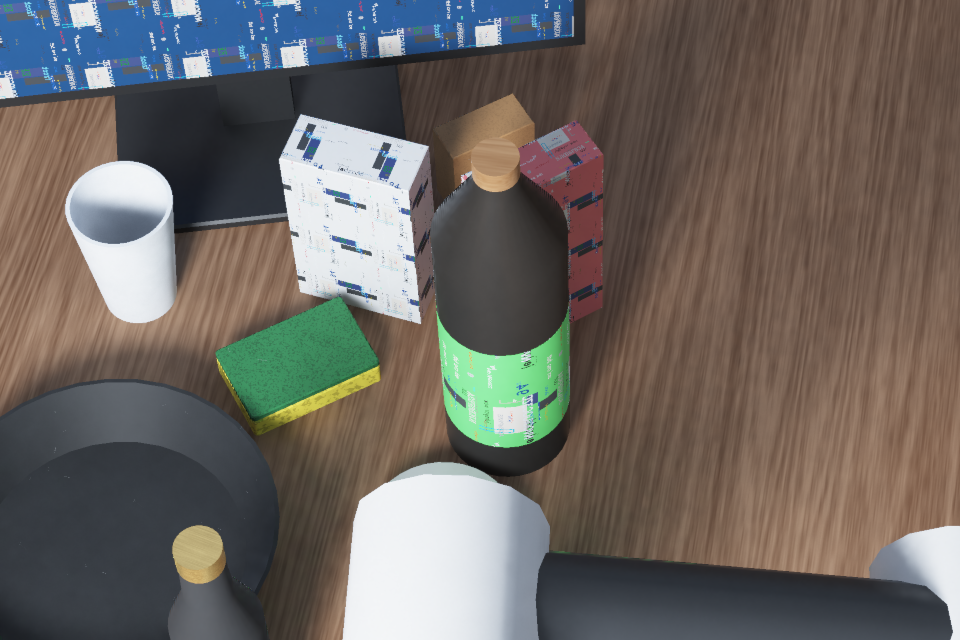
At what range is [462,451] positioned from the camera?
185.4 cm

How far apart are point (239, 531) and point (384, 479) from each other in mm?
108

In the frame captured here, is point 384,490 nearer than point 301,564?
Yes

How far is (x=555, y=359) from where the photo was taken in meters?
1.761

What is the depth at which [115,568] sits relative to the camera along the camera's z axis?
1.821 metres

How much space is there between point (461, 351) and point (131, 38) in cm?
37.2

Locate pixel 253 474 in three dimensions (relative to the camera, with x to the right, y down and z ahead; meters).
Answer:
(-0.156, 0.107, 1.826)

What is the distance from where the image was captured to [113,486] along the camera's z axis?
1857mm

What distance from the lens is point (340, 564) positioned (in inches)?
71.70

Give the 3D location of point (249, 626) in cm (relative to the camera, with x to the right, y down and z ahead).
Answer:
(-14.2, 18.8, 162.8)

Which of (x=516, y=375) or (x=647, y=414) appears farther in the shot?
(x=647, y=414)

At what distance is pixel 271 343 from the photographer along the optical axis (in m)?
1.893

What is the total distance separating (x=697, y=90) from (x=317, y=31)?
1.013ft

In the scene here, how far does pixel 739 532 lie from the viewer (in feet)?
5.986

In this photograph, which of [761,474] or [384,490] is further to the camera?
[761,474]

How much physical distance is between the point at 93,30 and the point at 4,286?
0.676ft

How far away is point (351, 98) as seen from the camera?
2.037m
